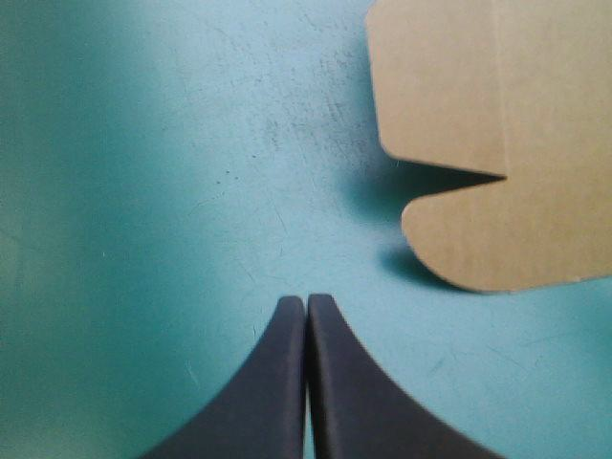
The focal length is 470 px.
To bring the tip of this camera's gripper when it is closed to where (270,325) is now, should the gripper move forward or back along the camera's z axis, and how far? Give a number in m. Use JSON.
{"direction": "back", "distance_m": 0.021}

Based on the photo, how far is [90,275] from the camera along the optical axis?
0.39m

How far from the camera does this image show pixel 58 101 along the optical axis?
1.535ft

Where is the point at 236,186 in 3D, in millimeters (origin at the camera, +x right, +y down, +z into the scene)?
(-60, -18, 434)

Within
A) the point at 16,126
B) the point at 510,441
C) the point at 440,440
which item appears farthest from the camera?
the point at 16,126

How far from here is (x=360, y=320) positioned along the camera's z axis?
383 mm

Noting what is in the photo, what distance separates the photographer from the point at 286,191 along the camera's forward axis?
434 millimetres

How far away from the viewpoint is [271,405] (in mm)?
71

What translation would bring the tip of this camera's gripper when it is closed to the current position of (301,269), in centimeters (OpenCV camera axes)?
(-0.2, 2.2, 28.1)

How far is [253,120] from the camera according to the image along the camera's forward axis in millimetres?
470

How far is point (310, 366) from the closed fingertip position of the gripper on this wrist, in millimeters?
21

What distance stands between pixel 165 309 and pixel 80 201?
0.13 m

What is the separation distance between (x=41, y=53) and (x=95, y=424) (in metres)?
0.37

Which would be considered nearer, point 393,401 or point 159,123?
point 393,401

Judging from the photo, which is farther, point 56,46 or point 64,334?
point 56,46

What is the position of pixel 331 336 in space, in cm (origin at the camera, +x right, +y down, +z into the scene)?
(0.6, 2.6, 9.3)

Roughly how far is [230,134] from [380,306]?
0.21 meters

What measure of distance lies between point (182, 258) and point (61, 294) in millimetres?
96

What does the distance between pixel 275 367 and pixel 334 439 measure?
23 mm

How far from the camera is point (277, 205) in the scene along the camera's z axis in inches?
16.82

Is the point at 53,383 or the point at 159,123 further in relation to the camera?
the point at 159,123

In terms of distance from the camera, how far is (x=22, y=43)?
500mm

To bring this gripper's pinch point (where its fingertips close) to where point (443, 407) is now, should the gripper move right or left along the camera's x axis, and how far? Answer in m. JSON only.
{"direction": "right", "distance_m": 0.104}

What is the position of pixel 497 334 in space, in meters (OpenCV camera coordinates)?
(0.158, 0.103, 0.384)

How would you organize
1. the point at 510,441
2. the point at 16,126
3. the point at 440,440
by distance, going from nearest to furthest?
1. the point at 440,440
2. the point at 510,441
3. the point at 16,126

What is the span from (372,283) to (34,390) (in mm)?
268

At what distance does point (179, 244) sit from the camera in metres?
0.41
